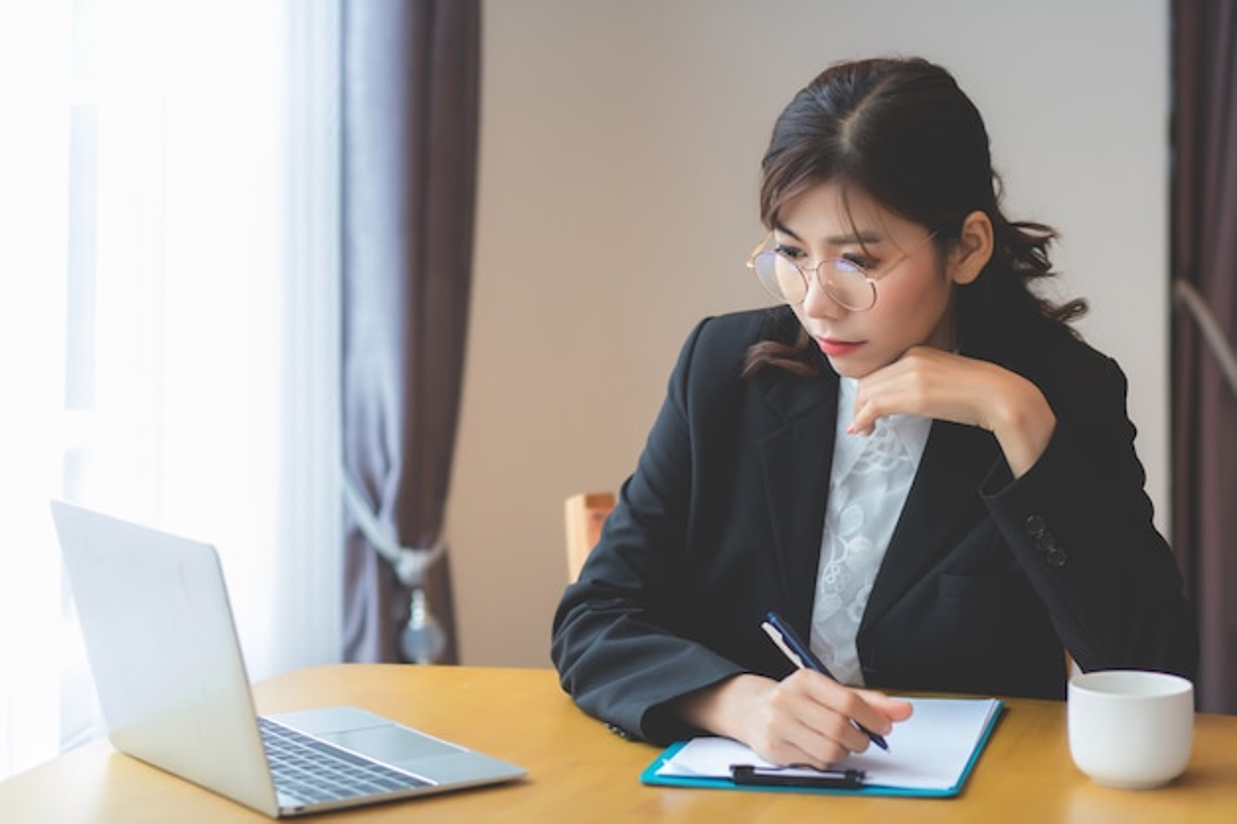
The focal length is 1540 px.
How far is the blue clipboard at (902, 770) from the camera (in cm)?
117.9
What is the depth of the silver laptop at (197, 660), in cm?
118.5
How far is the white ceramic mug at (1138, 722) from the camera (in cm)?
114.9
